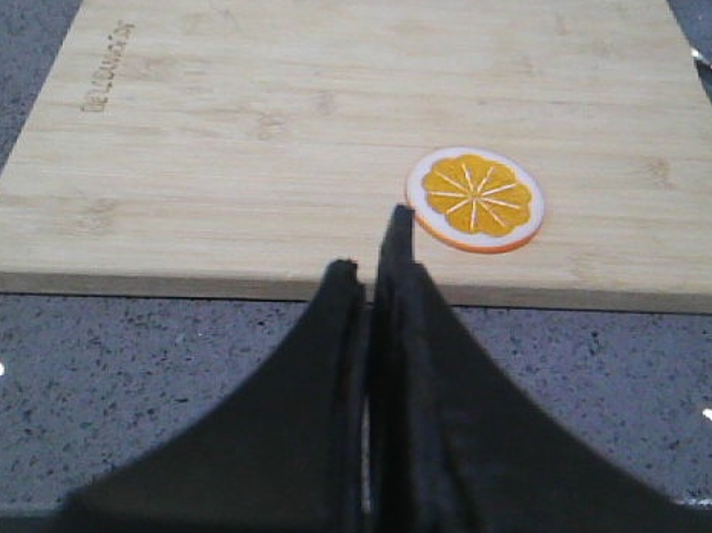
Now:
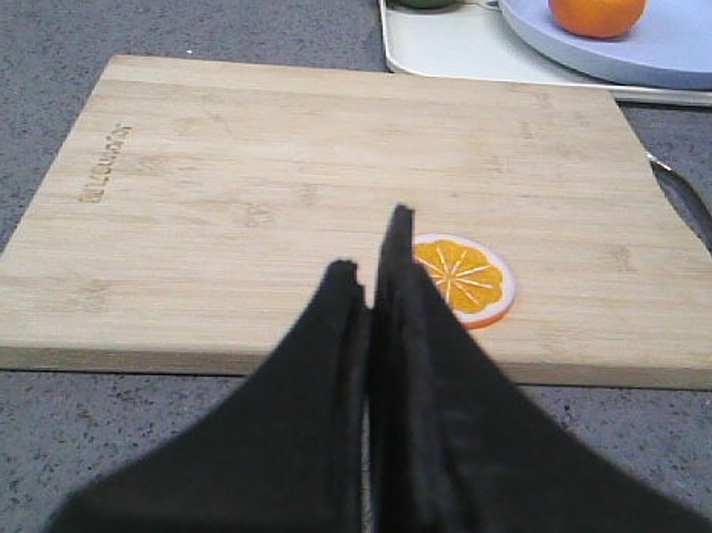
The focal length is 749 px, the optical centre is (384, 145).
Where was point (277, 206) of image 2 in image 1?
[292, 115]
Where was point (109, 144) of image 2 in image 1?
[111, 45]
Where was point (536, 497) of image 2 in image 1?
on the gripper
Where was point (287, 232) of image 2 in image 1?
[302, 145]
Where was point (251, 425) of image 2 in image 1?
on the gripper
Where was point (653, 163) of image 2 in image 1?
[698, 62]
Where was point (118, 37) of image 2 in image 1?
out of view
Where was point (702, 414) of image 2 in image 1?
out of view
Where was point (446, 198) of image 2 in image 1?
[472, 105]
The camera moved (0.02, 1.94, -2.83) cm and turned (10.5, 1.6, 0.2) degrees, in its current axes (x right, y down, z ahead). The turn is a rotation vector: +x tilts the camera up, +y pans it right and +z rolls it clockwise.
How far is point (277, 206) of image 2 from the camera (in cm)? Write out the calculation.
Same point in image 1: (292, 115)
Lens distortion: small
Corrected for the turn = (292, 115) rotated by (-10.5, -1.6, -0.2) degrees = (270, 254)
Parallax in y = 254 - 206 = 48 px
Pixels from centre = 254 - 145 = 109 px
Depth = (focal length * move down - pixels from centre * move ahead) / parallax = (749 * 1.94 - 109 * (-2.83)) / 48 = (1453.06 - (-308.47)) / 48 = 1761.53 / 48 = 36.7 cm
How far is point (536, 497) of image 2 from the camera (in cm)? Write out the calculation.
Same point in image 1: it moves with the camera, so can't triangulate
Estimated depth ≈ 5.9 cm
